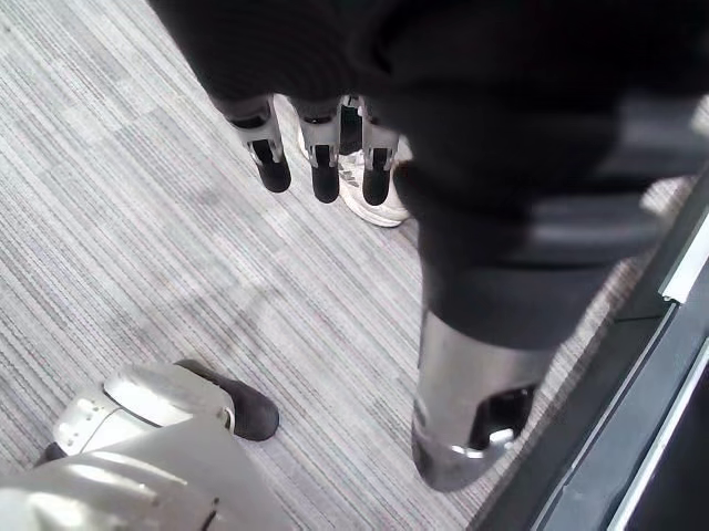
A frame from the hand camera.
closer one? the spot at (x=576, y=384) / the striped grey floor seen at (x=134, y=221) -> striped grey floor seen at (x=134, y=221)
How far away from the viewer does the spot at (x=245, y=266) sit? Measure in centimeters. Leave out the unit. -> 59.1
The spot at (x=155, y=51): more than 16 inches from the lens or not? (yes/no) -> Yes
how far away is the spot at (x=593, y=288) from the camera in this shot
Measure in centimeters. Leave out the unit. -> 7.3
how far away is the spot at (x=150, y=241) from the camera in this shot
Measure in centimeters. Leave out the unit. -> 56.6
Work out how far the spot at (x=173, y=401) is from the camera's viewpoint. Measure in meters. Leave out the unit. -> 0.248
